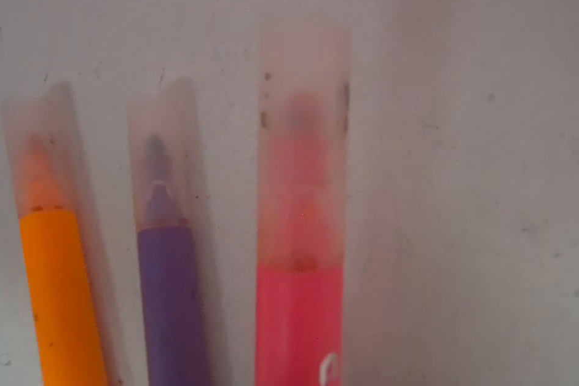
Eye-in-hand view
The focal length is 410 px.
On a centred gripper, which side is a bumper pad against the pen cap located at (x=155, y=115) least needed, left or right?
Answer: Right.
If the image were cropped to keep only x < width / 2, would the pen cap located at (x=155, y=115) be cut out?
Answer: No.
